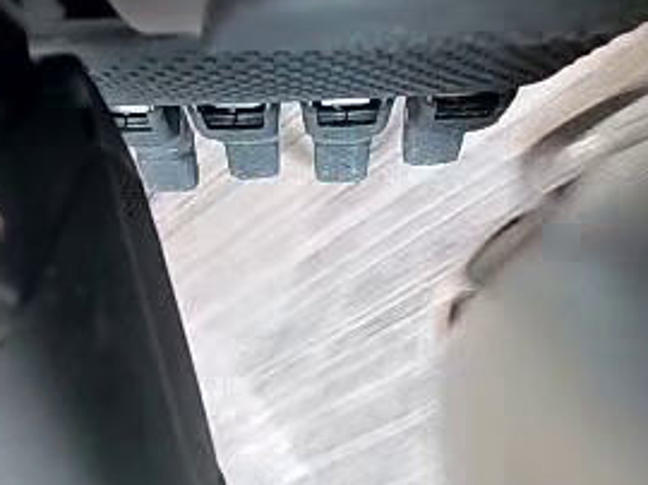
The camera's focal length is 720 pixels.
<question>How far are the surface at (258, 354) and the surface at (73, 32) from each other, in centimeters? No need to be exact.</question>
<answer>Around 68 centimeters.</answer>
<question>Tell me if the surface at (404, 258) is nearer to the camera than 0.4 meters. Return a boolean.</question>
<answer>False</answer>
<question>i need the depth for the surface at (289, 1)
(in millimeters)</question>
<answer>Around 58 millimeters.</answer>
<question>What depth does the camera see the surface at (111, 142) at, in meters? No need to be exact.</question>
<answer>Around 0.06 meters.</answer>
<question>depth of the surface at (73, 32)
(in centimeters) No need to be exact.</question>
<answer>Around 7 centimeters.</answer>
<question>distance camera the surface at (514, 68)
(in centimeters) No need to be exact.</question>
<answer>Around 8 centimeters.</answer>
